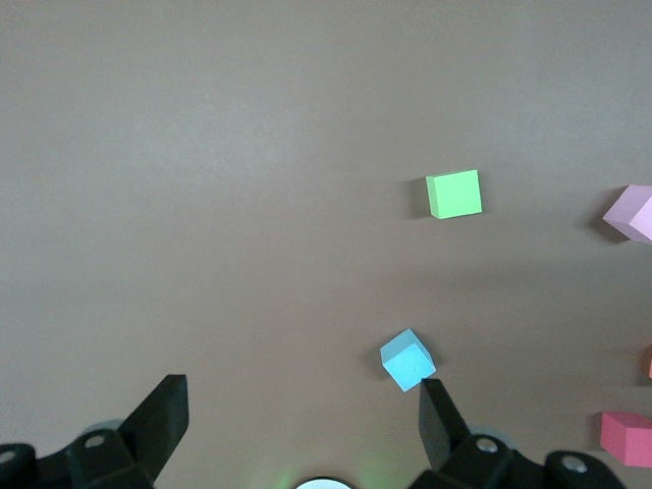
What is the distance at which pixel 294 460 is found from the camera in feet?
2.359

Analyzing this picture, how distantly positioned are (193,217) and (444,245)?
40.7 centimetres

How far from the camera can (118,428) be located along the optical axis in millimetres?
115

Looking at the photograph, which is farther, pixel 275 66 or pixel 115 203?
pixel 115 203

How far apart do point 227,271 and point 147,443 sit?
548mm

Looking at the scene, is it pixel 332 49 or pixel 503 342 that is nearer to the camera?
pixel 332 49

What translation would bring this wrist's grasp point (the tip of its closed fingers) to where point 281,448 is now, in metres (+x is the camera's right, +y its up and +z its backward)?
(-0.076, -0.302, -0.551)

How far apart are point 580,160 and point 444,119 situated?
21.6 cm

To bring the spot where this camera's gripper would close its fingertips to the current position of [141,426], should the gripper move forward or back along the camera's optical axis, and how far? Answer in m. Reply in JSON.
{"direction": "back", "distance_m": 0.050}

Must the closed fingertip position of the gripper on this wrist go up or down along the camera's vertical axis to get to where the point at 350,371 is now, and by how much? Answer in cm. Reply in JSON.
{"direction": "down", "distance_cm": 14.8}

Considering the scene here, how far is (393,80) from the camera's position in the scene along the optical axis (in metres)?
0.585

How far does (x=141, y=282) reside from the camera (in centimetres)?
66.4

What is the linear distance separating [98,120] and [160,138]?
0.102 m

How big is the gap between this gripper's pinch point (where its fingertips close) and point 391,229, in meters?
0.486

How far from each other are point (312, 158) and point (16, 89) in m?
0.474

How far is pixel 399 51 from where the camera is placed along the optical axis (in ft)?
1.892

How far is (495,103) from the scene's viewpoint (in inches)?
23.03

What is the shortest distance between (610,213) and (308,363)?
53.5 centimetres

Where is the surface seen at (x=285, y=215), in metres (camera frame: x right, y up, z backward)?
(-0.069, 0.053, -0.631)

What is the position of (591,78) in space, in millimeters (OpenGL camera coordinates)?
(383, 249, -572)

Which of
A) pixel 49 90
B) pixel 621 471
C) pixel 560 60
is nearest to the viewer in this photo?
pixel 560 60

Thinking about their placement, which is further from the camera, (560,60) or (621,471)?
(621,471)

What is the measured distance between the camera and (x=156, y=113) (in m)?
0.609

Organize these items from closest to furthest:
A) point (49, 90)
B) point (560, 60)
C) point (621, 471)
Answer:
point (560, 60) < point (49, 90) < point (621, 471)

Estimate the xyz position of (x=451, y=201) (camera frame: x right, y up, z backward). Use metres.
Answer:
(0.173, 0.067, -0.556)

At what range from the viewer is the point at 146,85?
0.602 meters

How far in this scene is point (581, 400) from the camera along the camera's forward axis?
669 mm
